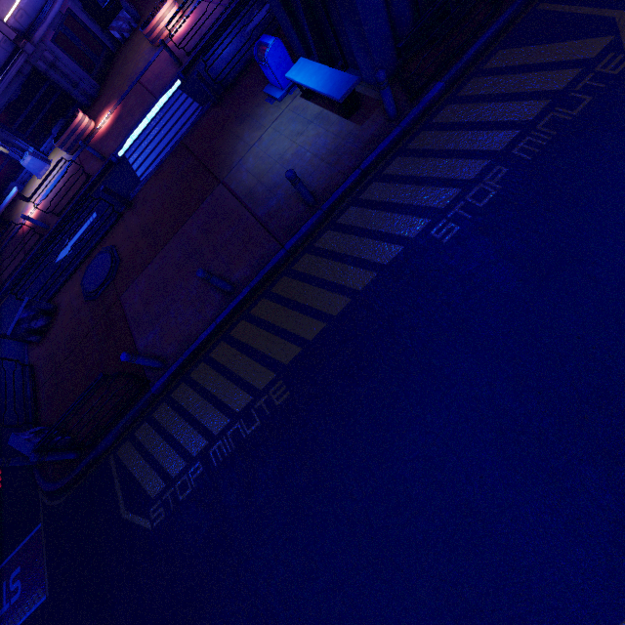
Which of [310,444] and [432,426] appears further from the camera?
[310,444]

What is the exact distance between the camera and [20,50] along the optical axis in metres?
15.6

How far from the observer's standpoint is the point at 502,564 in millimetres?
4086

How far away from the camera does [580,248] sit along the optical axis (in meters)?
4.81

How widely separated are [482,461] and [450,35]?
8.92 meters

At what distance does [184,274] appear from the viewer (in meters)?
8.95

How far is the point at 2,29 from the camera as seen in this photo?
14594 millimetres

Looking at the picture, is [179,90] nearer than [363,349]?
No

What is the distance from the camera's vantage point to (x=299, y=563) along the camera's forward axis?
5238 millimetres

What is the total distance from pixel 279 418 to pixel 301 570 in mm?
2465

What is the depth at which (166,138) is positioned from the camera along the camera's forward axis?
502 inches

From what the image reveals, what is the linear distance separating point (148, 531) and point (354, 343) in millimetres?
6181

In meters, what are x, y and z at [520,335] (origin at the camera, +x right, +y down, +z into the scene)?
(3.20, 0.35, 4.81)

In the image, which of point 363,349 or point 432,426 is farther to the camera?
point 363,349

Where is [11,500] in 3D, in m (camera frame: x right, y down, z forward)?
(-9.35, 5.83, 9.70)

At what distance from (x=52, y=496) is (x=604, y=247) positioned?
13.9m

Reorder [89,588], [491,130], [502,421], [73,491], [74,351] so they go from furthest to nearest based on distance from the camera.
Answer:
[74,351] → [73,491] → [89,588] → [491,130] → [502,421]

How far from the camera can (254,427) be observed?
6.48 metres

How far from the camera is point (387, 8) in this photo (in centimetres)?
664

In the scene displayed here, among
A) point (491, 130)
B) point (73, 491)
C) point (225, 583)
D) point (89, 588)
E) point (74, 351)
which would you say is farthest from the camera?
point (74, 351)

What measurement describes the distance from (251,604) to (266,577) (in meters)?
0.51

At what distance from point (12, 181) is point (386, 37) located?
23.5m

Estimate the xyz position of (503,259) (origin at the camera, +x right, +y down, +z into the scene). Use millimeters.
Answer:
(3224, -899, 5277)
